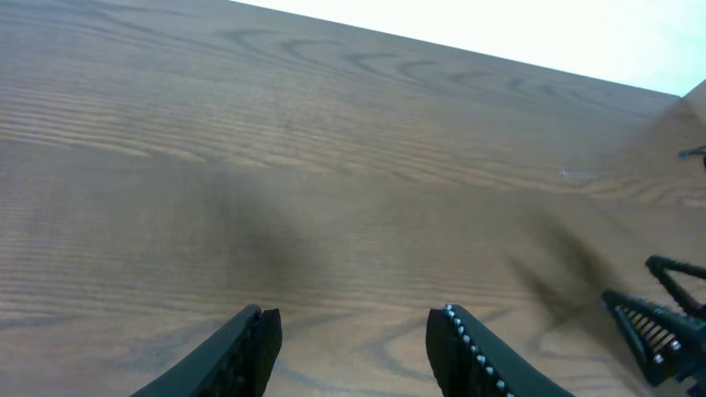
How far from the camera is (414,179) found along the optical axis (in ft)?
1.646

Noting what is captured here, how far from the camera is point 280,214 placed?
0.415 meters

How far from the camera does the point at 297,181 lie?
44.6 cm

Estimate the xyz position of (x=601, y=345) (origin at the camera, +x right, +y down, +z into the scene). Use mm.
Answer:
(304, 182, 439)

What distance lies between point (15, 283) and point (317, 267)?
26.6cm

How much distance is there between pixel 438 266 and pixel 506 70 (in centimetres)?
50.6

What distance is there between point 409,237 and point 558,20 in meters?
0.581

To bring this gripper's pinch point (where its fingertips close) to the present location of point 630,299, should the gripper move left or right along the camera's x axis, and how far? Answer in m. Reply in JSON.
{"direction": "right", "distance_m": 0.241}

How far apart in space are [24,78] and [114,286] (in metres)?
0.292

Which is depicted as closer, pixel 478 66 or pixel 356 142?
pixel 356 142

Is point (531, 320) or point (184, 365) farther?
point (531, 320)

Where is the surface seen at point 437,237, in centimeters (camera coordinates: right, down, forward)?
(10.4, 4.9, 45.9)

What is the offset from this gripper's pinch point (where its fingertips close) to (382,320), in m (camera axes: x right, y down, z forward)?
(0.029, 0.095, 0.286)

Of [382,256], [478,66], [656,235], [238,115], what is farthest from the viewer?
[478,66]

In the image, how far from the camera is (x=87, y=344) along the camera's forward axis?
299 mm

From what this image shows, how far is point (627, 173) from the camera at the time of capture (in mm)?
657

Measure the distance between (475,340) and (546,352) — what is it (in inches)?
16.48

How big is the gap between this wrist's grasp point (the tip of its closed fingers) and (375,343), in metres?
0.294

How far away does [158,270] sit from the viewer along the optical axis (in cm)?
34.5

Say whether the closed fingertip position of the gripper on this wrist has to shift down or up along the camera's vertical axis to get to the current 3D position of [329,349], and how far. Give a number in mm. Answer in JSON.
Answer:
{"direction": "down", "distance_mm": 113}

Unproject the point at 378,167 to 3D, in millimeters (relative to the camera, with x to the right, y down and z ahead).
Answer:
(32, -44, 496)

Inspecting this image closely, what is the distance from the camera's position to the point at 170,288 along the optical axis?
1.115 feet

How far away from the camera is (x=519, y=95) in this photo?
69.7 cm

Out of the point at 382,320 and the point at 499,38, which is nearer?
the point at 382,320

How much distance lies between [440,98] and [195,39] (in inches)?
15.82

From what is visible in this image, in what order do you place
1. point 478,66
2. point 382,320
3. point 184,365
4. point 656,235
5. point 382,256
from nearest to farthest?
point 184,365 < point 382,320 < point 382,256 < point 656,235 < point 478,66

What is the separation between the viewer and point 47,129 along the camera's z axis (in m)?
0.392
